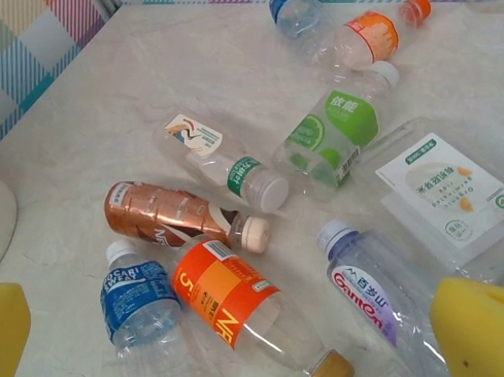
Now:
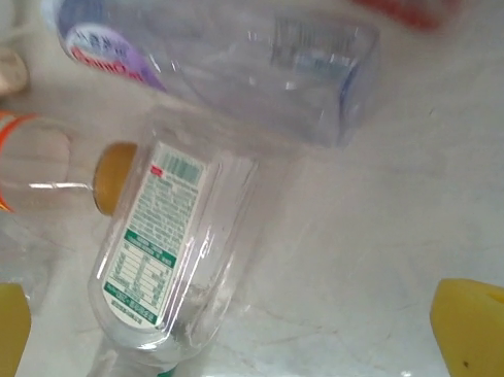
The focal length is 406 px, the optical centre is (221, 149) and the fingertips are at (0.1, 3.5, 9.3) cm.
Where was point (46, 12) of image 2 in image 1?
[326, 234]
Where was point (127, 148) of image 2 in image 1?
[346, 364]
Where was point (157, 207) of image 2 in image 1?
out of view
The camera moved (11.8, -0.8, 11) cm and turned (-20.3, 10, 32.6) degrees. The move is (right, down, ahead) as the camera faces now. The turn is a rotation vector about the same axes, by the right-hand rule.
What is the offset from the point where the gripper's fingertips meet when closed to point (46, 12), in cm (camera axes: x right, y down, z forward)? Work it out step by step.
Same point in image 1: (326, 234)
Lens distortion: small
With the camera's turn undone = (326, 234) rotated by (20.3, -10, -32.6) degrees = (245, 46)
Disparity in x = 245 − 46 = 199 px
Pixels from centre = 245 − 221 = 24 px
Depth = (focal length × move right − pixels from centre × move ahead) / disparity = (406 × 11.8 − 24 × 11) / 199 = (4790.8 − 264) / 199 = 4526.8 / 199 = 22.7 cm
Right of the camera = (x − centre x) × depth / focal length = (46 − 221) × 22.7 / 406 = -9.8 cm
Down from the camera = (y − centre y) × depth / focal length = (12 − 149) × 22.7 / 406 = -7.7 cm
From the fingertips = (right, down, depth) − fingertips = (-9.8, -7.7, 22.7) − (0.1, 3.5, 9.3) = (-9.9, -11.2, 13.4) cm
Is that point where the fingertips would close? no
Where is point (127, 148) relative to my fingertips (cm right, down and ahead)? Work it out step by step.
Same point in image 1: (346, 364)
Lens distortion: small
With the camera's turn undone = (346, 364) rotated by (20.3, -10, -32.6) degrees = (313, 137)
Disparity in x = 313 − 127 = 186 px
Pixels from centre = 313 − 221 = 92 px
Depth = (focal length × move right − pixels from centre × move ahead) / disparity = (406 × 11.8 − 92 × 11) / 186 = (4790.8 − 1012) / 186 = 3778.8 / 186 = 20.3 cm
Right of the camera = (x − centre x) × depth / focal length = (127 − 221) × 20.3 / 406 = -4.7 cm
Down from the camera = (y − centre y) × depth / focal length = (148 − 149) × 20.3 / 406 = -0.1 cm
From the fingertips = (right, down, depth) − fingertips = (-4.7, -0.1, 20.3) − (0.1, 3.5, 9.3) = (-4.8, -3.6, 11.0) cm
Is that point where the fingertips would close? no
